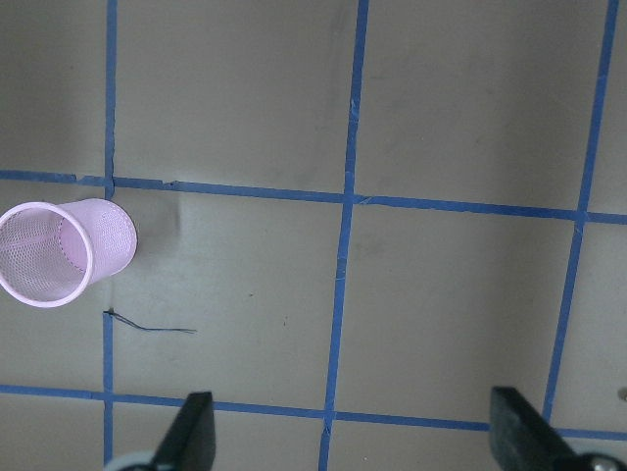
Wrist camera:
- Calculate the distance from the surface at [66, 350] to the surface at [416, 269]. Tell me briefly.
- 393 mm
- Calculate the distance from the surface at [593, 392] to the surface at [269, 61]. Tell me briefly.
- 490 mm
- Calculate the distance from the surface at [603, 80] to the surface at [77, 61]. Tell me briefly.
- 519 mm
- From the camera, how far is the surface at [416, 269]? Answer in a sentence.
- It's 477 mm away.
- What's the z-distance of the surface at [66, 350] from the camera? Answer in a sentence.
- The camera is 502 mm from the surface at [66, 350].
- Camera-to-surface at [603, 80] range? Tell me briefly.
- Looks like 443 mm.
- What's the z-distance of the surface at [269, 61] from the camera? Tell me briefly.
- 448 mm from the camera.
